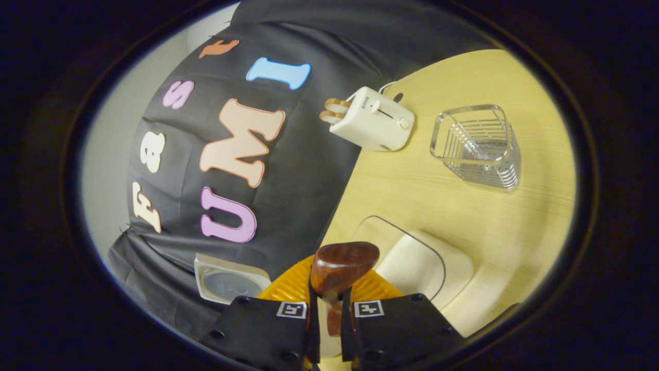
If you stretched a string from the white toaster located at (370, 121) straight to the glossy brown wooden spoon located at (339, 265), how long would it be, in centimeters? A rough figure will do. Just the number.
33
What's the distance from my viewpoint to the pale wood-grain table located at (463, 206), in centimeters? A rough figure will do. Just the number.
19
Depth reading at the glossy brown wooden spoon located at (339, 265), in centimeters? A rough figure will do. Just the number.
7
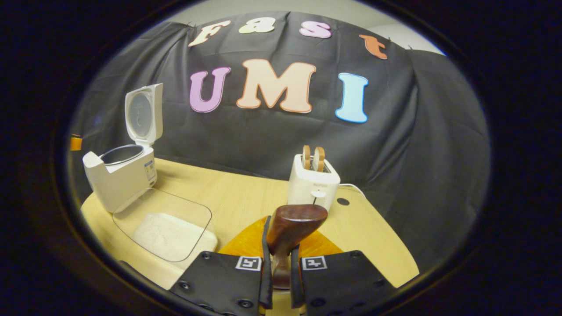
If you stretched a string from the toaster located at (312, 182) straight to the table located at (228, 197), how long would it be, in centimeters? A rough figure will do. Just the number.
29
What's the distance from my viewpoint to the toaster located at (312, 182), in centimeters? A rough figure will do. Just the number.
32
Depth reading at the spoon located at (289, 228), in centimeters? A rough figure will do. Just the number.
7
